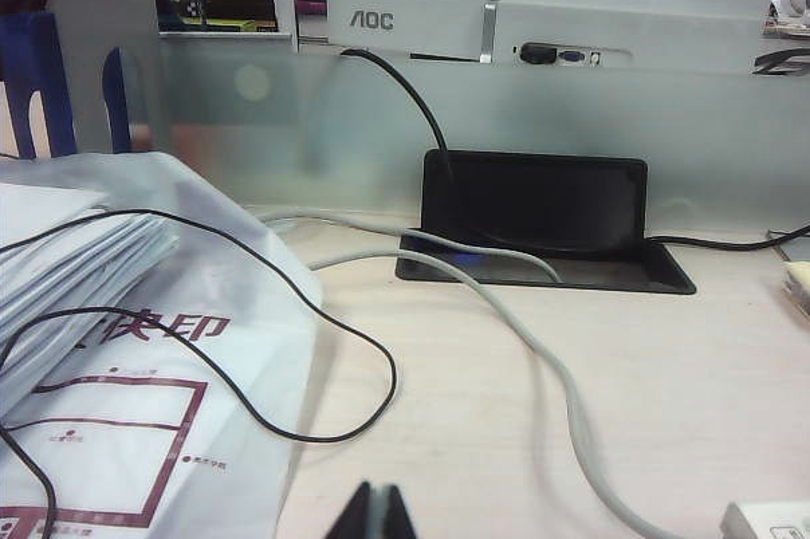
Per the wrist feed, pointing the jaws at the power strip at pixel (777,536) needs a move down.
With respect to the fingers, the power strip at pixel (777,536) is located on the right.
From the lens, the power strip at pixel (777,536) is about 26 centimetres away.
